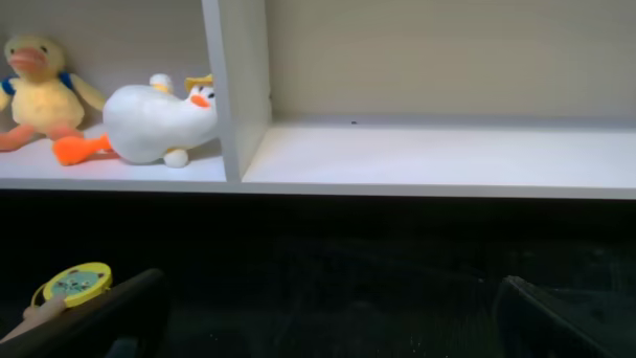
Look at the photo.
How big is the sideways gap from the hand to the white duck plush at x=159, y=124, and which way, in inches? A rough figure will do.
Left by 6in.
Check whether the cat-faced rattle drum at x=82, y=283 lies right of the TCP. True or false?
False.
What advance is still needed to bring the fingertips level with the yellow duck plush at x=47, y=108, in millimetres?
270mm.
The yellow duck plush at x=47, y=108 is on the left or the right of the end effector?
Left.
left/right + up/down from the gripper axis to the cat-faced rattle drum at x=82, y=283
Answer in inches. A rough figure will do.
Left by 9in and down by 6in.
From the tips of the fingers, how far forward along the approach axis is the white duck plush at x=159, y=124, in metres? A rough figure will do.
0.21m.
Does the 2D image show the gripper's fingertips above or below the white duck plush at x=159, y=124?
Below.
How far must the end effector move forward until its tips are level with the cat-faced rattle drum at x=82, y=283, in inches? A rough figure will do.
5in.
